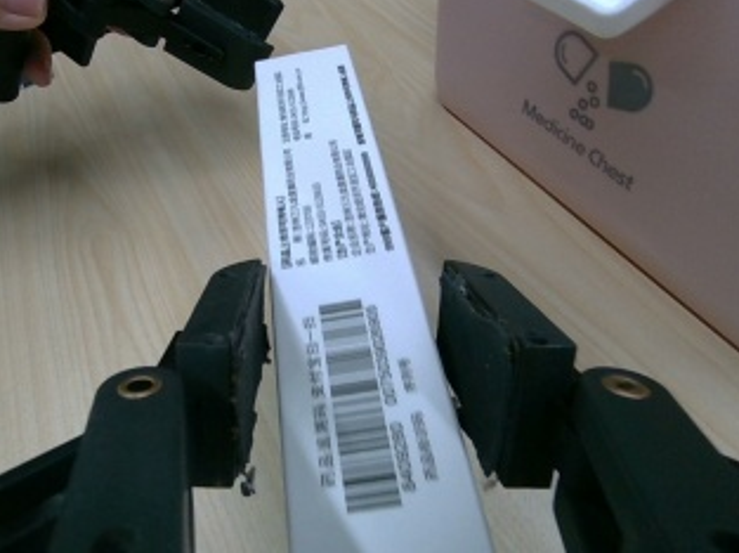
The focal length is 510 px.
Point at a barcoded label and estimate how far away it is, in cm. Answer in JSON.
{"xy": [369, 485], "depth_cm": 7.6}
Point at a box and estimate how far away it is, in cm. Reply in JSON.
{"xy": [652, 119], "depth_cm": 15.9}
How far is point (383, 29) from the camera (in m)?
0.33
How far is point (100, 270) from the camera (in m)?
0.23
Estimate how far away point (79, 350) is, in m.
0.21
